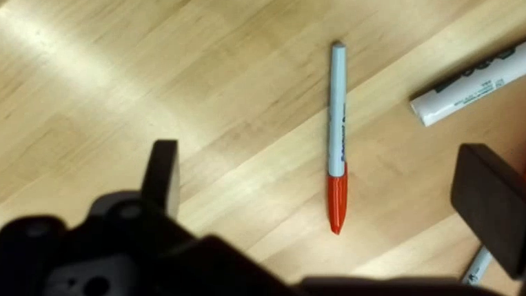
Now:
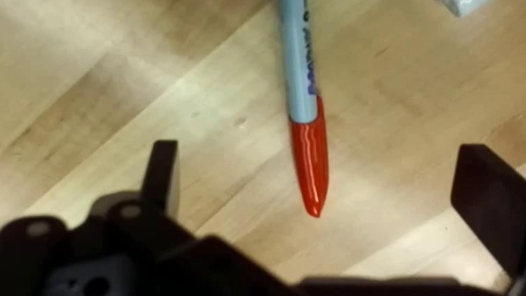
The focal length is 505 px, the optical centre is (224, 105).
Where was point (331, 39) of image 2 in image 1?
[355, 131]
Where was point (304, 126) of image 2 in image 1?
[336, 178]
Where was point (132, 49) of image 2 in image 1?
[243, 129]
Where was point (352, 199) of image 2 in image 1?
[359, 224]
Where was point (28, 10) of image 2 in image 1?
[191, 105]
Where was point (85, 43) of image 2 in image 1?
[218, 124]
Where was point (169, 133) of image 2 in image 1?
[253, 179]
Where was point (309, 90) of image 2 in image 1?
[341, 158]
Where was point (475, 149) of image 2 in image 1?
on the gripper
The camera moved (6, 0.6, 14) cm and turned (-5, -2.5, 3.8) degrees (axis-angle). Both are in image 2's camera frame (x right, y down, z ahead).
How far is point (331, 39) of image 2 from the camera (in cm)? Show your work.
Same point in image 1: (355, 131)
Lens distortion: small
Corrected for the turn = (355, 131) rotated by (5, 2.5, -3.8) degrees = (379, 77)
Parallax in x = 379 − 331 = 48 px
Pixels from centre = 379 − 224 = 155 px
Depth = (focal length × move right − pixels from centre × move ahead) ÷ parallax = (505 × 6 − 155 × 14) ÷ 48 = (3030 − 2170) ÷ 48 = 860 ÷ 48 = 17.9 cm
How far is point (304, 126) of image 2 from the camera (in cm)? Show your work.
Same point in image 1: (336, 178)
Lens distortion: small
Corrected for the turn = (336, 178) rotated by (5, 2.5, -3.8) degrees = (362, 126)
Parallax in x = 362 − 304 = 58 px
Pixels from centre = 362 − 224 = 138 px
Depth = (focal length × move right − pixels from centre × move ahead) ÷ parallax = (505 × 6 − 138 × 14) ÷ 58 = (3030 − 1932) ÷ 58 = 1098 ÷ 58 = 18.9 cm
